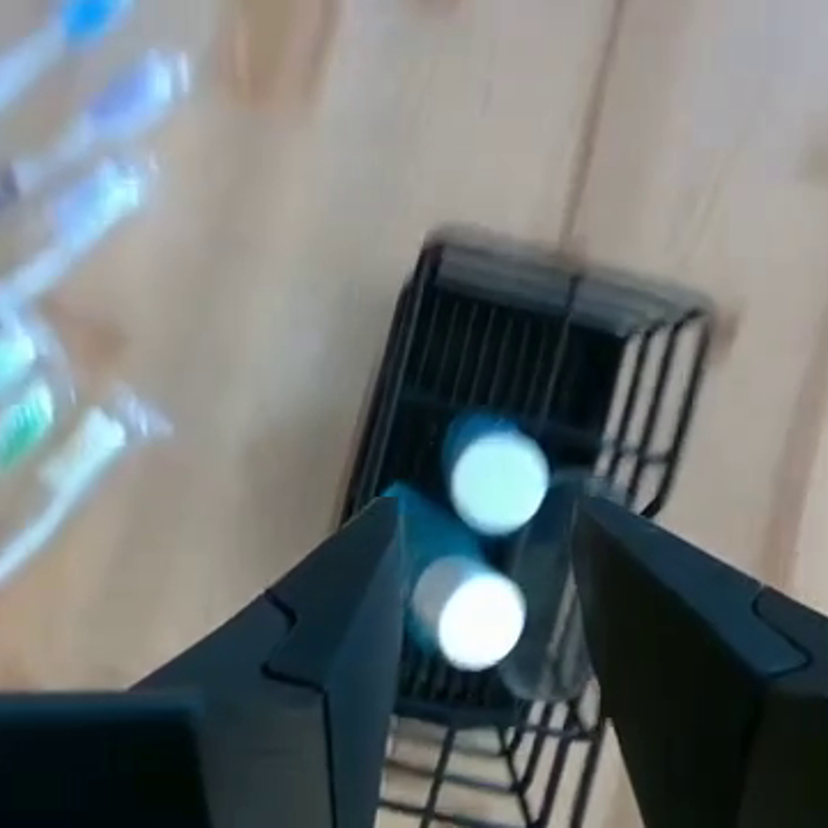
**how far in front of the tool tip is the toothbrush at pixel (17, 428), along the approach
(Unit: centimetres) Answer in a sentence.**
Along the tool axis, the toothbrush at pixel (17, 428) sits beyond the tool tip by 15.3 cm.

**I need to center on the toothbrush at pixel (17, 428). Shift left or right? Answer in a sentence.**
Relative to the end effector, the toothbrush at pixel (17, 428) falls on the left.

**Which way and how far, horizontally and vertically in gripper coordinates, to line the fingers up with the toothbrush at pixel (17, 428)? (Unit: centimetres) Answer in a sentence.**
To line the gripper up with the toothbrush at pixel (17, 428) in its own frame, it should move 16.0 cm left and 4.7 cm down.

